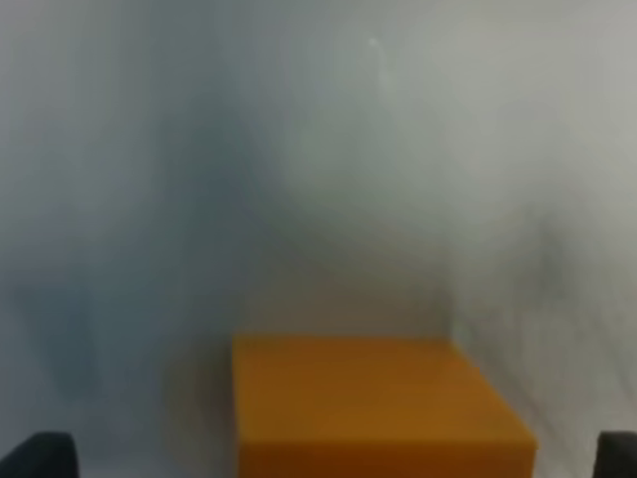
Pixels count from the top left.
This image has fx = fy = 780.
What distance is pixel (116, 464) from the camera at?
125 mm
What distance is pixel (360, 315) from the camera at?
126 mm
What distance is pixel (75, 206) from the camera at?
116 mm
What distance is pixel (168, 74) from the camera at?
114 mm
What distance is pixel (217, 200) from the camera at?
119 mm
What distance is pixel (395, 459) from the camera at?
101 mm
What is the distance between the camera and pixel (370, 38)?
116 mm
